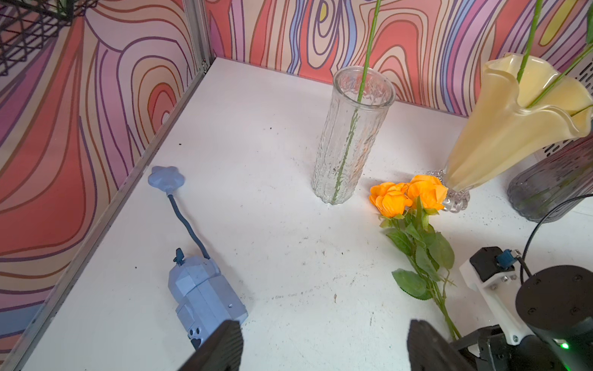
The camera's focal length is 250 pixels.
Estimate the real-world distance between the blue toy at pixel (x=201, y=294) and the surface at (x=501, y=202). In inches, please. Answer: 21.7in.
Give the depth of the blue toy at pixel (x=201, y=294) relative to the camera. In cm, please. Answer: 28.7cm.
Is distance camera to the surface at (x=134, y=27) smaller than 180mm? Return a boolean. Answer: False
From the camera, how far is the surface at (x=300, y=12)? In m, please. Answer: 0.560m.
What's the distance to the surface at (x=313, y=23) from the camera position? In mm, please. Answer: 569mm.
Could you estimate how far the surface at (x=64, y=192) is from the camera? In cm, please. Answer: 37.1cm.
